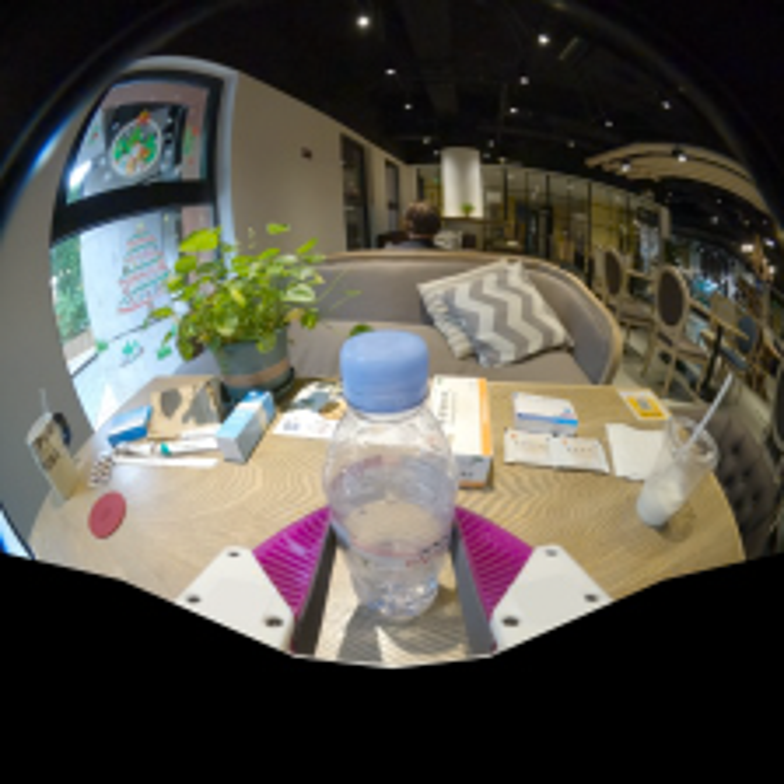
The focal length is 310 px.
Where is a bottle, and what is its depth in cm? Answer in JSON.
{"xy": [390, 484], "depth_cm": 10.7}
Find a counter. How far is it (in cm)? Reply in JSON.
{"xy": [194, 509], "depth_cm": 28.2}
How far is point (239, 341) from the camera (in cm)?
41.1
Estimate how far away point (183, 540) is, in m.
0.240
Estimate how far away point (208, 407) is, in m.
0.433
